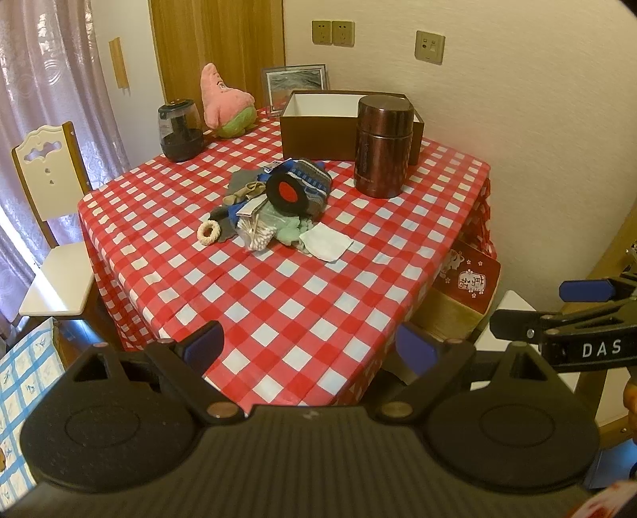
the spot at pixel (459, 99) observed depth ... 68.1 centimetres
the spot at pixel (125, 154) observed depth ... 135.8 centimetres
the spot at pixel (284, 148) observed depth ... 69.8 centimetres
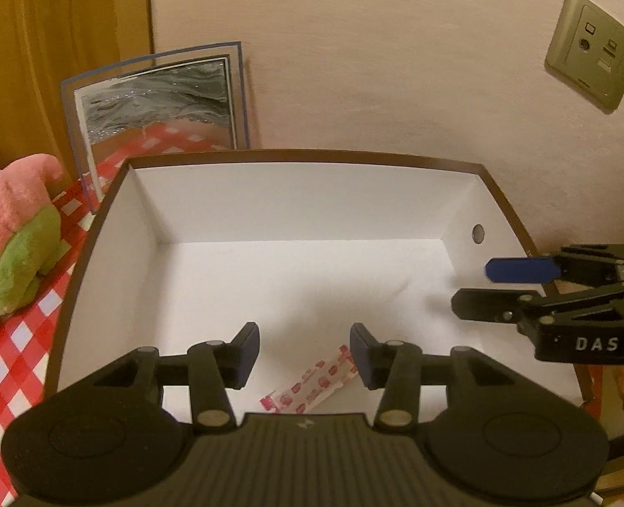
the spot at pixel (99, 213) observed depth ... 19.2 centimetres
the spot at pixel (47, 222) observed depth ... 24.7 centimetres
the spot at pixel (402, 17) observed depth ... 22.2 centimetres
